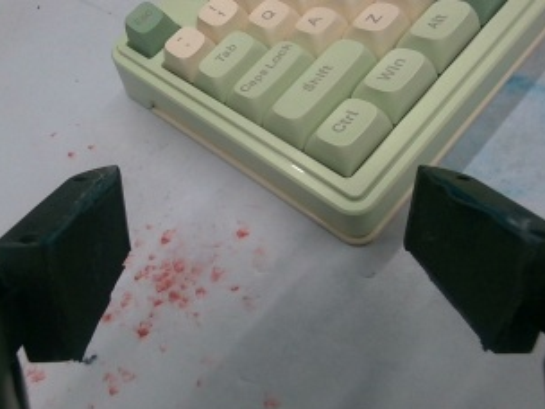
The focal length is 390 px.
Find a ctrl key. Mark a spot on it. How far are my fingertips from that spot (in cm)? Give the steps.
Where the fingertips would meet: pixel (264, 198), depth ≈ 10.8 cm
Ctrl key: pixel (357, 128), depth ≈ 11.5 cm
Ahead = object depth − fingertip depth = 11.5 − 10.8 = 0.7 cm
Right of the fingertips ≈ 2.8 cm
Down from the fingertips ≈ -2.1 cm
Distance = √(ahead² + right² + down²) = √(0.7² + 2.8² + (-2.1)²) = 3.6 cm
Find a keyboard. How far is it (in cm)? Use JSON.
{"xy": [330, 92], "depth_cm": 12.4}
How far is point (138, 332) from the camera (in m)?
0.140
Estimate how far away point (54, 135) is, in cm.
21.0
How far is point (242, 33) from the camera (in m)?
0.147
